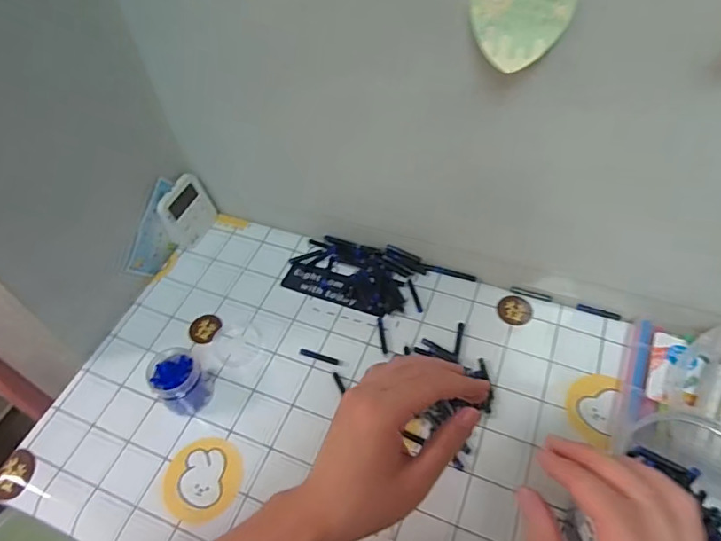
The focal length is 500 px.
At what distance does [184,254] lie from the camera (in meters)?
0.670

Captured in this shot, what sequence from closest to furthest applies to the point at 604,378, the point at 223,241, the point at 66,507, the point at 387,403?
the point at 387,403 < the point at 66,507 < the point at 604,378 < the point at 223,241

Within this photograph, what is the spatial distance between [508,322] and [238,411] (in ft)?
1.045

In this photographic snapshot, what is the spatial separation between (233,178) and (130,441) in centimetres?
34.4

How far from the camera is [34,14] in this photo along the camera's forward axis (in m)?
0.483

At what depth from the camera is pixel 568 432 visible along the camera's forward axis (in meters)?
0.504

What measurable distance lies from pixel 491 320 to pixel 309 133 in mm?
313

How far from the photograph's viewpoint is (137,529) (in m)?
0.467

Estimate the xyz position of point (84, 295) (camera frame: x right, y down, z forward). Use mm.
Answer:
(-340, 31, 617)

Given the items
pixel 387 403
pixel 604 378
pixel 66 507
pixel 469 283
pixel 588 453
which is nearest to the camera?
pixel 588 453

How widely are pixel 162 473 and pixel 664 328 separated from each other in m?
0.543

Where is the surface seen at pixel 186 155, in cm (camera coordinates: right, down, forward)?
(-22.9, -15.1, 66.1)

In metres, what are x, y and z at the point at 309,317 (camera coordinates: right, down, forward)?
(-0.062, 0.056, 0.606)

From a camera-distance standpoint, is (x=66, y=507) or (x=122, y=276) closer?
(x=66, y=507)

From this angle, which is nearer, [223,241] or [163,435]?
[163,435]

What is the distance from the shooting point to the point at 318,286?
0.633 metres

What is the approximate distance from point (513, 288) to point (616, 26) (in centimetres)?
31.9

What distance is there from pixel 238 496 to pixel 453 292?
12.90 inches

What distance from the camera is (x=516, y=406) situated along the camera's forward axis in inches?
20.66

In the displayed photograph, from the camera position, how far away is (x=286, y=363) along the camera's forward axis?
56.6 cm

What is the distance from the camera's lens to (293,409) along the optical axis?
1.751ft

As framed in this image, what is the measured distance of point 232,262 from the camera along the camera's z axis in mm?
669

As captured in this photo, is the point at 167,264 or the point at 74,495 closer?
the point at 74,495
